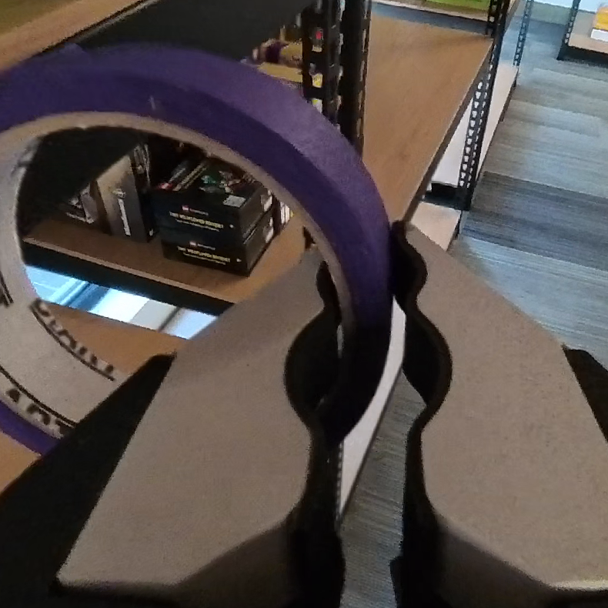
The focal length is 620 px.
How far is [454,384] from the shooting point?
88 mm

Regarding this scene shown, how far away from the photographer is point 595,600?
6.0cm

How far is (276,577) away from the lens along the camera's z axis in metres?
0.072

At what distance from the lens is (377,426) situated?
4.753 feet
